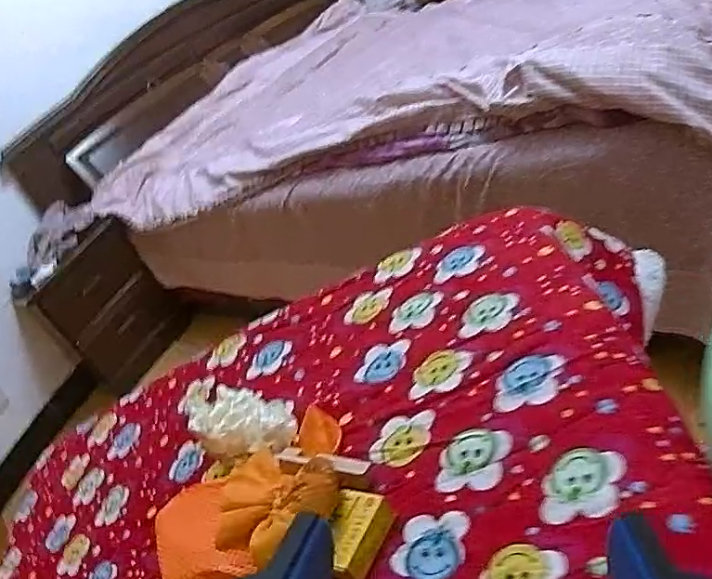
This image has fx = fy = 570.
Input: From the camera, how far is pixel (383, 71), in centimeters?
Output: 148.3 cm
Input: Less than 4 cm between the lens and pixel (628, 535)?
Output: No
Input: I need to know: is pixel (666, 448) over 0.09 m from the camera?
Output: Yes
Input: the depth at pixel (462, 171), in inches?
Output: 35.2 in
